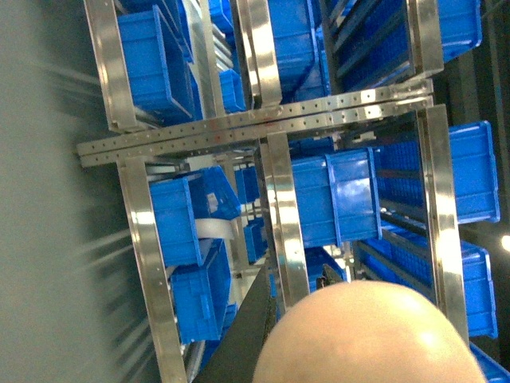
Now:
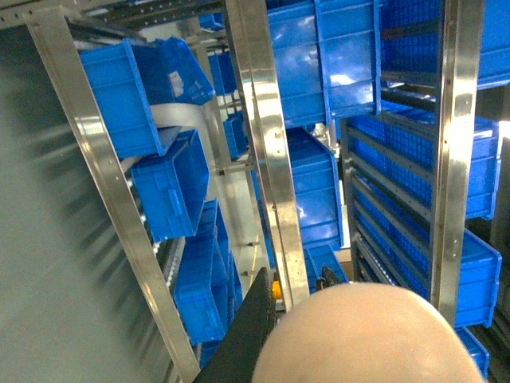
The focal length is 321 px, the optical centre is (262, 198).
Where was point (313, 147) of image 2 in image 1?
[327, 262]
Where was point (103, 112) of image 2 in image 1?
[159, 230]
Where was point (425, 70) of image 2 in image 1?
[415, 204]
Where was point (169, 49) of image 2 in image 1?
[209, 176]
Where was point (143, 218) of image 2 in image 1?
[175, 319]
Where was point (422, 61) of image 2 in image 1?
[413, 197]
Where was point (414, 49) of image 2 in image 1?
[408, 186]
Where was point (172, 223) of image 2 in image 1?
[200, 326]
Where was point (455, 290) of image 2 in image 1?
out of view
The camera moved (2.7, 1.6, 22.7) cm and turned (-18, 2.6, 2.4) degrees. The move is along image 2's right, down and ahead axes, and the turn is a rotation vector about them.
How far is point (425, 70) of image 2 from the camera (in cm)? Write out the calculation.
Match in image 1: (415, 204)
Lens distortion: small
Without the rotation = (415, 204) rotated by (18, -2.6, -2.4) degrees = (402, 95)
Shift in y = 95 − 70 = 25 px
Pixels from centre = 95 − 198 = -103 px
Depth = (focal length × move down − pixels from centre × move ahead) ÷ shift = (321 × 1.6 − (-103) × 22.7) ÷ 25 = (513.6 − (-2338.1)) ÷ 25 = 2851.7 ÷ 25 = 114.1 cm
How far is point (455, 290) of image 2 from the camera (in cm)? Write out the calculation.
Match in image 1: out of view, so can't triangulate
Depth ≈ 122.8 cm
